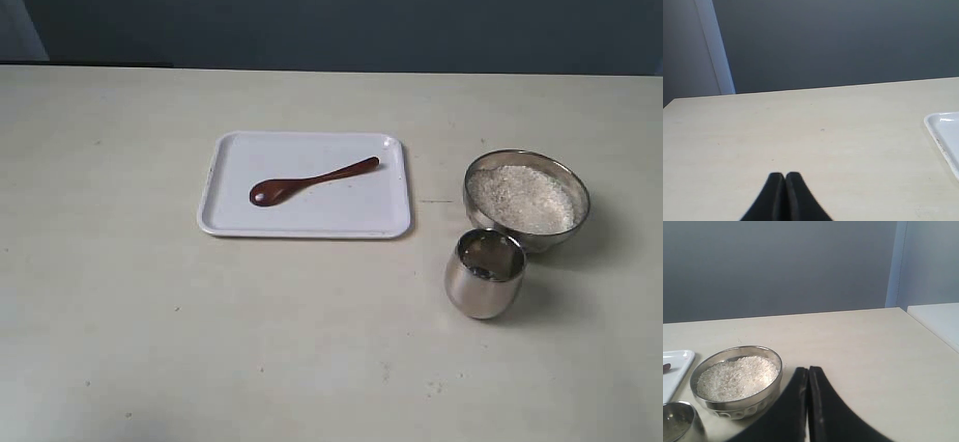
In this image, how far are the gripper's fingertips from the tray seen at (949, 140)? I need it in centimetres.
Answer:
42.4
